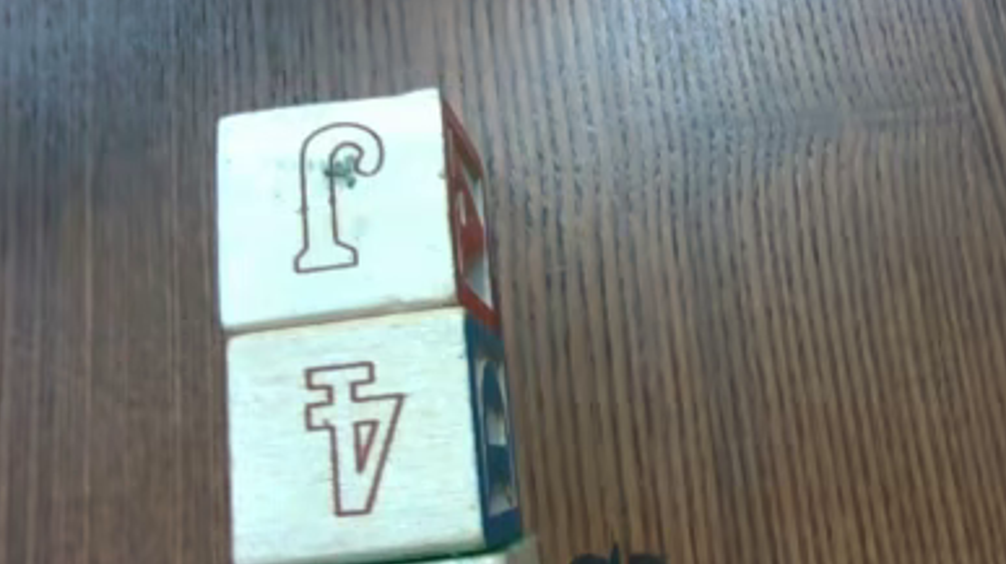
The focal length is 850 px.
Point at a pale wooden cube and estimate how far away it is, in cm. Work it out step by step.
Pixel: (354, 235)
Endpoints: (352, 102), (359, 315)
Size in pixels = sqrt((359 - 352)**2 + (315 - 102)**2) = 213 px
Real size ~ 2.8 cm
Depth = focal length * real size / size in pixels = 850 * 2.8 / 213 = 11.2 cm
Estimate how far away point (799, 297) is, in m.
0.13
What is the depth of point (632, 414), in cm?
13.0
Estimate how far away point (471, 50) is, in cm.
14.4
